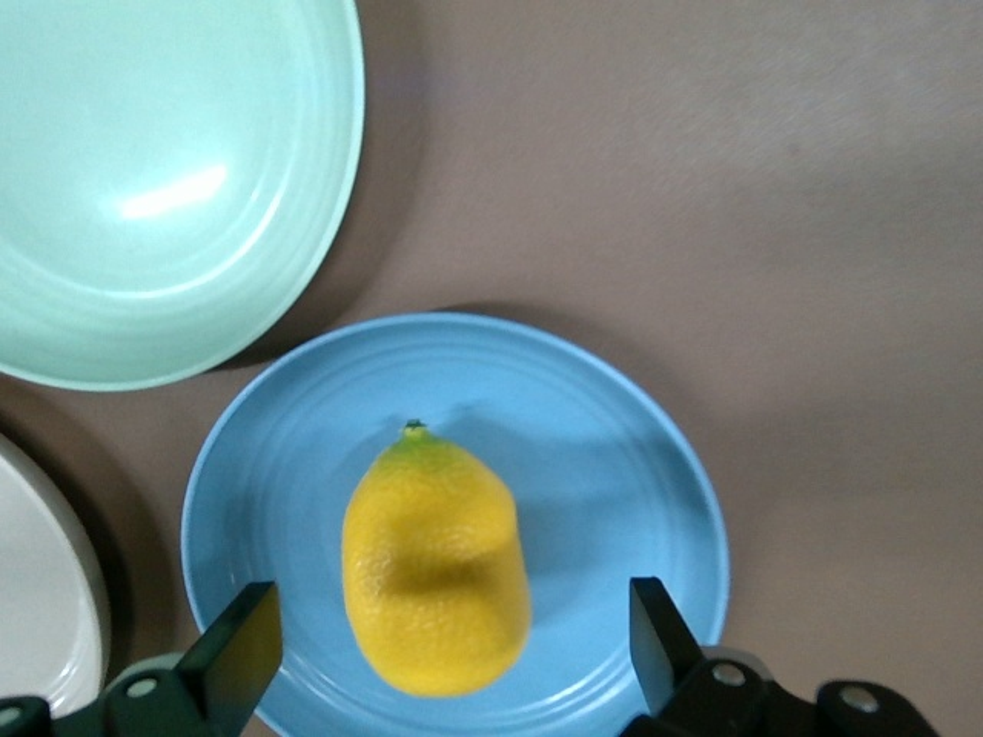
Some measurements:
Input: Going by the photo, to move the yellow lemon to where the blue plate @ (613,462) is, would you go right or left?
A) left
B) right
Output: B
Input: Considering only vertical motion in the image, which direction moves the gripper away from the blue plate @ (613,462)?
A) down
B) up
Output: A
